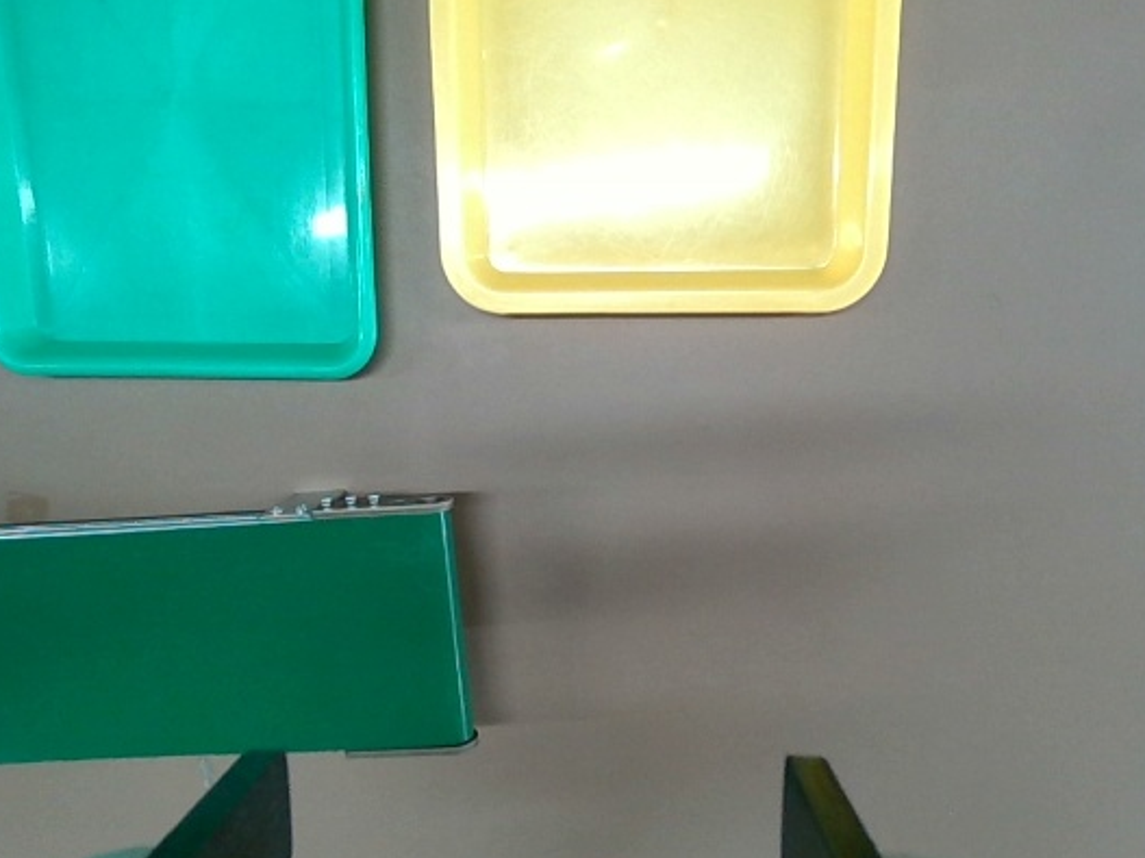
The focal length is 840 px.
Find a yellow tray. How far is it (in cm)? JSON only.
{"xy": [665, 118], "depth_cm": 50.7}
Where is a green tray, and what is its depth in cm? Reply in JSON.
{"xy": [157, 98], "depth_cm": 51.7}
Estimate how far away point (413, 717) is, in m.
0.521
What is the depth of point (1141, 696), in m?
0.575
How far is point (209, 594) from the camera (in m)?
0.507
